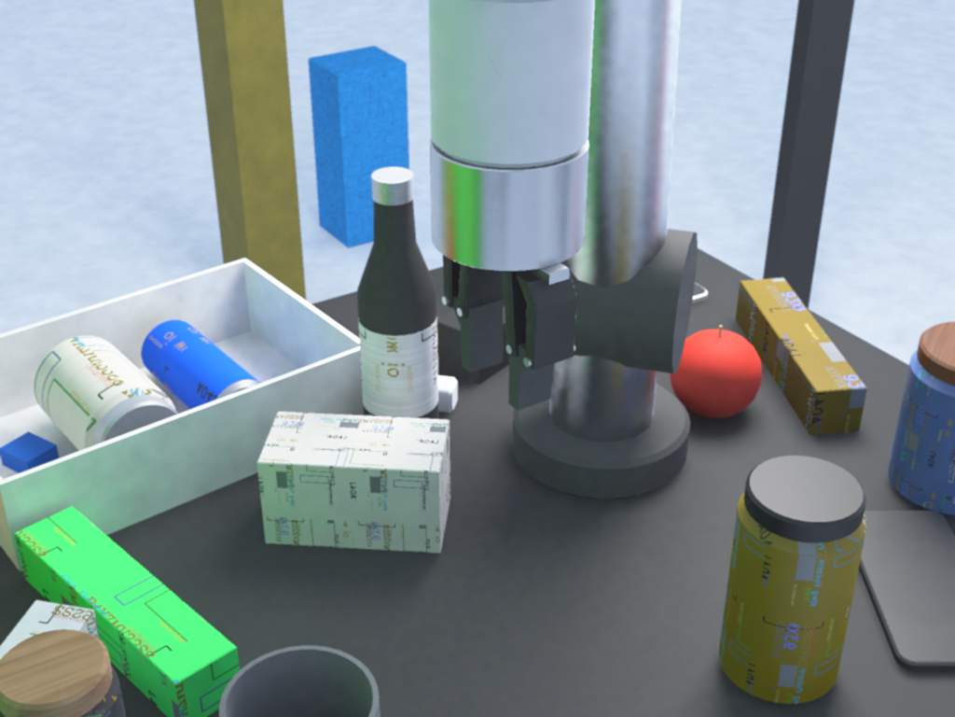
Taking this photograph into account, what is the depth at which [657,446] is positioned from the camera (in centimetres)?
97.1

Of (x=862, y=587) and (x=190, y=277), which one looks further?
(x=190, y=277)

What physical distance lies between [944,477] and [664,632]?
9.89 inches

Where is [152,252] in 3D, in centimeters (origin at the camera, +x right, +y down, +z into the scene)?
(-73.4, -23.9, 289.3)

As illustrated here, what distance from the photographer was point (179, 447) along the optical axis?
3.100 ft

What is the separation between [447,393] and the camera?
3.479 feet

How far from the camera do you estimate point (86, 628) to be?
0.738m

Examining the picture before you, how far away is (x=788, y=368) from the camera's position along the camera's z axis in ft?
3.551

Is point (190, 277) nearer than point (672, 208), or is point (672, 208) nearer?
point (190, 277)

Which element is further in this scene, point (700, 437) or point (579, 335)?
point (700, 437)

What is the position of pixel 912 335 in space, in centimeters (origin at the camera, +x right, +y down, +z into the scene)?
(87.2, -4.6, 256.9)

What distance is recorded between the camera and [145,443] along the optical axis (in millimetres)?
924

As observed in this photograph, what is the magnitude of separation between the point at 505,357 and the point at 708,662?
1.262 ft

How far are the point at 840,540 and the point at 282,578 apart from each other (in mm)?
384

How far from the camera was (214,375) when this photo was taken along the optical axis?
1.022 meters

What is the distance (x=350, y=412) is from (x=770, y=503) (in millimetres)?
409

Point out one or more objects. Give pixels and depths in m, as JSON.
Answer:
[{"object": "box", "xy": [130, 614], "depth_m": 0.804}, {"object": "jar", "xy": [96, 392], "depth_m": 0.963}]

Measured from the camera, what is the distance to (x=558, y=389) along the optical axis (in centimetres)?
97.8
